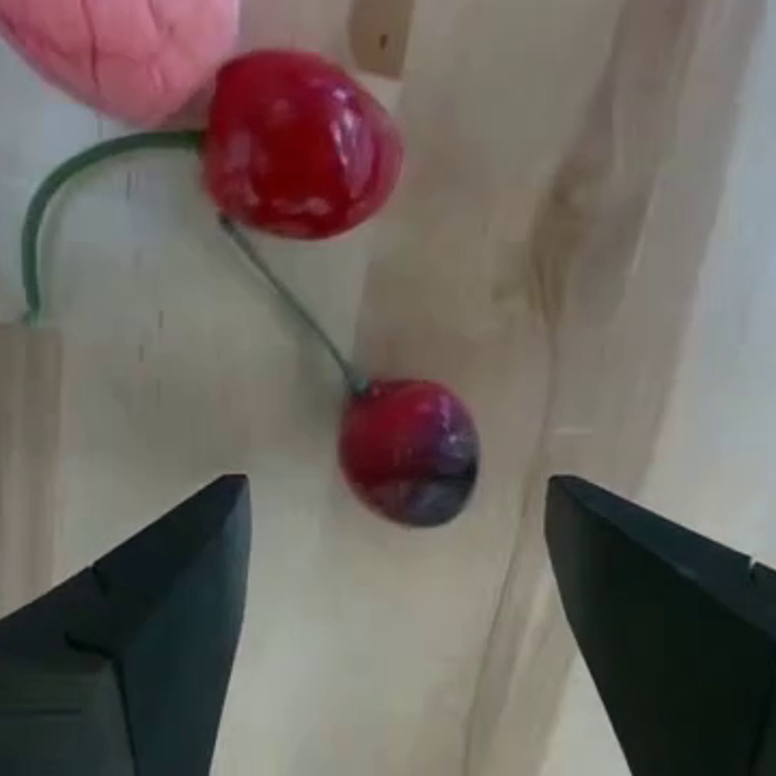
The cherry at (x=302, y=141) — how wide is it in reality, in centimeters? about 2.5 cm
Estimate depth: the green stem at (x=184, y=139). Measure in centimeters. about 9.9 cm
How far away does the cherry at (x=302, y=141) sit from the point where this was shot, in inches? about 3.3 in
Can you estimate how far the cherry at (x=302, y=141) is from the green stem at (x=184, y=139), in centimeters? about 2.3 cm
